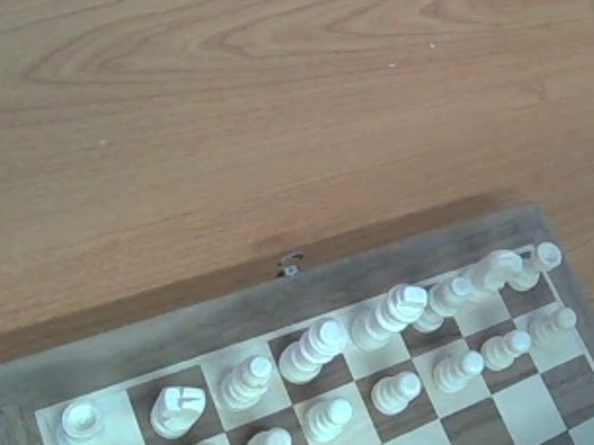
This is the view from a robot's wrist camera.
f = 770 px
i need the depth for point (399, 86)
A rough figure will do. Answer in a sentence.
The distance from the camera to point (399, 86) is 45 cm.
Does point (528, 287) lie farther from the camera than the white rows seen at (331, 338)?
yes
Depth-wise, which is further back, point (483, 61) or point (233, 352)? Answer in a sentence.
Given point (483, 61) and point (233, 352), the farther one from the lens is point (483, 61).
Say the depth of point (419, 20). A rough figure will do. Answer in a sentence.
Relative to the camera, point (419, 20) sits at a depth of 48 cm.
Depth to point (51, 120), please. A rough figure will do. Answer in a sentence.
Relative to the camera, point (51, 120) sits at a depth of 38 cm.
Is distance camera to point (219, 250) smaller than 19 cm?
no
